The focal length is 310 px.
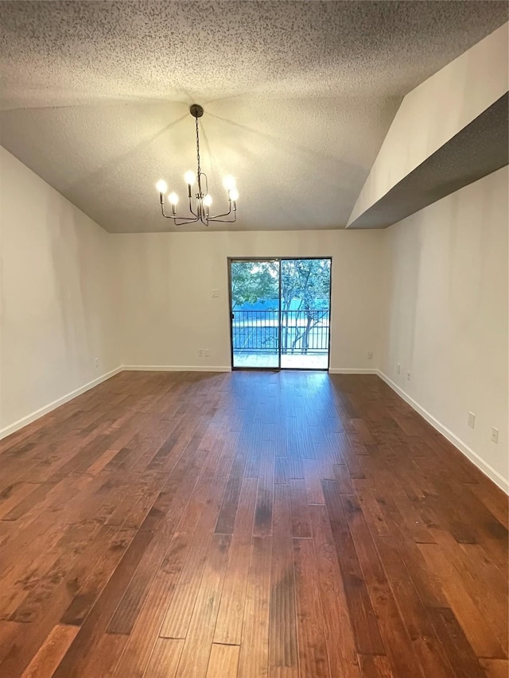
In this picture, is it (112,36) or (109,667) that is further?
(112,36)

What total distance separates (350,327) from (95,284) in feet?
13.2

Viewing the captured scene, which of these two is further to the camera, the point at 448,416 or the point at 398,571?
the point at 448,416

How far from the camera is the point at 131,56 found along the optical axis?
1938 mm

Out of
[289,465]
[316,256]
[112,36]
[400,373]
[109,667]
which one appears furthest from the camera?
[316,256]

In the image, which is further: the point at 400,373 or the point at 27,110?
the point at 400,373

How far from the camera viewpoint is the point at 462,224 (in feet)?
8.87

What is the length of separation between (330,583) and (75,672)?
1089 mm

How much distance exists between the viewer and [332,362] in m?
5.15

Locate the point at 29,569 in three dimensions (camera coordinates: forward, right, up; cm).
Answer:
(159, -115, -118)

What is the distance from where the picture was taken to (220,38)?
69.1 inches

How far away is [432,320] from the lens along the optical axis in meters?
3.23

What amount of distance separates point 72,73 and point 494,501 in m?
4.05

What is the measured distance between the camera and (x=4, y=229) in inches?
121

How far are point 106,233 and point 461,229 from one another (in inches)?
192

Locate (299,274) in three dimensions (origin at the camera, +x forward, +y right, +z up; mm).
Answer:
(5402, 779, 1116)

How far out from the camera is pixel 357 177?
139 inches

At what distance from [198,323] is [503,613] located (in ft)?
15.3

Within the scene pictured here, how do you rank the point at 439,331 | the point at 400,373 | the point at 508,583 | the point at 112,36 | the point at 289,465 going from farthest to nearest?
1. the point at 400,373
2. the point at 439,331
3. the point at 289,465
4. the point at 112,36
5. the point at 508,583

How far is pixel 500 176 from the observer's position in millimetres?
2219

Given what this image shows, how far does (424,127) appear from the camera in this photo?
2.11 meters

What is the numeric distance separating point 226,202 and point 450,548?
4.23m

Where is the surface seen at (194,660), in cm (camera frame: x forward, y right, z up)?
(120, -23, -123)
